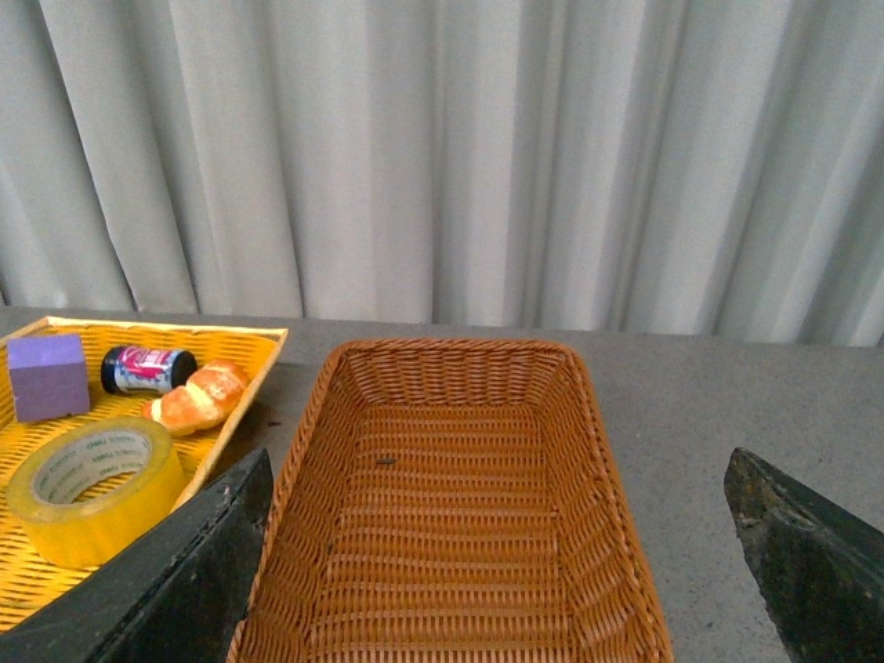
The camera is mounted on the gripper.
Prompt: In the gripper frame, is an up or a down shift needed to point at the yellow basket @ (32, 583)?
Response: down

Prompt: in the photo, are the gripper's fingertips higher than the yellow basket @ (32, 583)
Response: yes

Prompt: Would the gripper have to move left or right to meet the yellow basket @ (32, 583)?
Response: left

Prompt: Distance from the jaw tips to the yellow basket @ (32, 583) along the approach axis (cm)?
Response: 16.9

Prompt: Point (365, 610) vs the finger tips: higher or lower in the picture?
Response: lower

